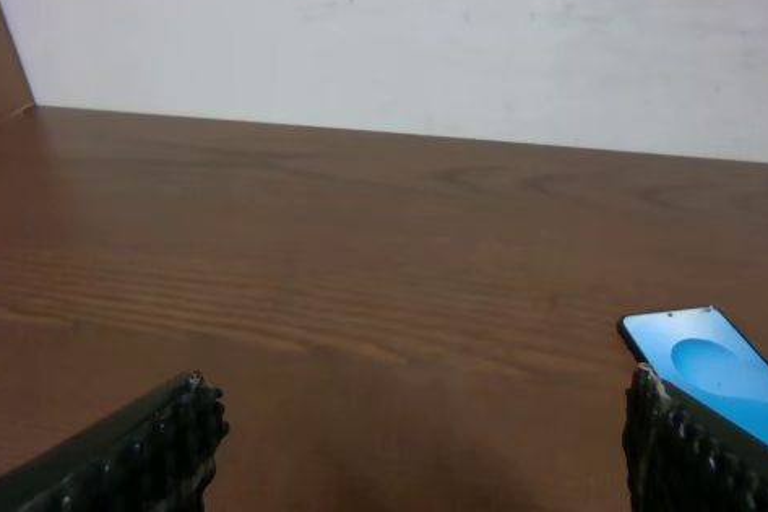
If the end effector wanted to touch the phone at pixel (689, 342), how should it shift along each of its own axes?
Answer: right by 16.3 cm; down by 14.0 cm; forward by 18.9 cm
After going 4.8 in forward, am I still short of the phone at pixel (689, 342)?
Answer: yes
